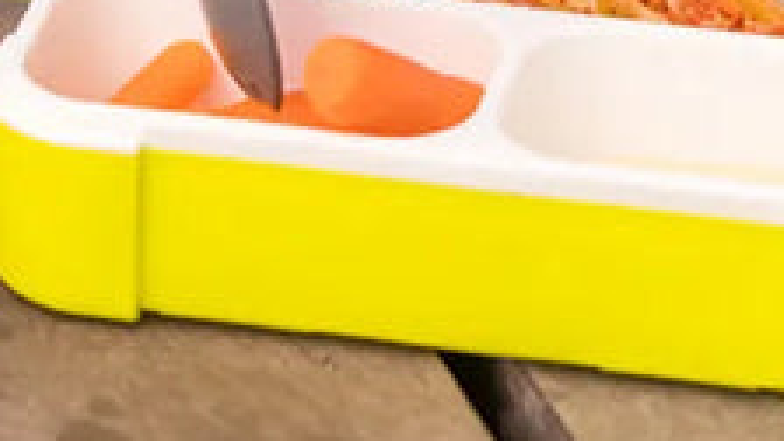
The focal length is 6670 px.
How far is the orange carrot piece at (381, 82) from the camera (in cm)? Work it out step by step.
Endpoints: (303, 67), (477, 111)
Actual size ≈ 4.0 cm
Size in the image = √((477 − 303)² + (111 − 67)²) = 179 px
Depth = focal length × actual size ÷ size in the image = 6670 × 4.0 ÷ 179 = 149.1 cm
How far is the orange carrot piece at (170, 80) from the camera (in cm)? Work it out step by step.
Endpoints: (117, 91), (212, 90)
Actual size ≈ 2.1 cm
Size in the image = √((212 − 117)² + (91 − 90)²) = 95 px
Depth = focal length × actual size ÷ size in the image = 6670 × 2.1 ÷ 95 = 147.4 cm
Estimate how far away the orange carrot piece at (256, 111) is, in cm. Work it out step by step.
Endpoints: (207, 109), (320, 122)
Actual size ≈ 2.5 cm
Size in the image = √((320 − 207)² + (122 − 109)²) = 114 px
Depth = focal length × actual size ÷ size in the image = 6670 × 2.5 ÷ 114 = 146.3 cm
